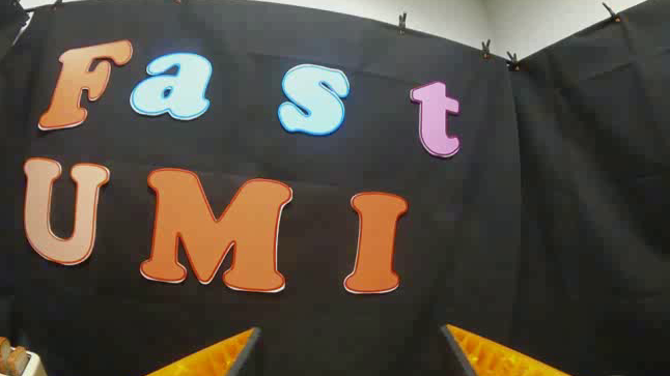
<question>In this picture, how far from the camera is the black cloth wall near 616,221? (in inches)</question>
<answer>I'd say 25.0 in.</answer>
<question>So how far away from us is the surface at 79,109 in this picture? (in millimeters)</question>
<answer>About 711 mm from the camera.</answer>
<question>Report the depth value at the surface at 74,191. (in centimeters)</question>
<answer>The surface at 74,191 sits about 68.4 cm away.</answer>
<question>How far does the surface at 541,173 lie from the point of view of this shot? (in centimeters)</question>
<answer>Roughly 89.7 cm from the viewpoint.</answer>
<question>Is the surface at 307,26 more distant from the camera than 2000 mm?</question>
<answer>No</answer>
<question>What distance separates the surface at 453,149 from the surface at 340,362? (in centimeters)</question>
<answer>It comes to 75.8 cm.</answer>
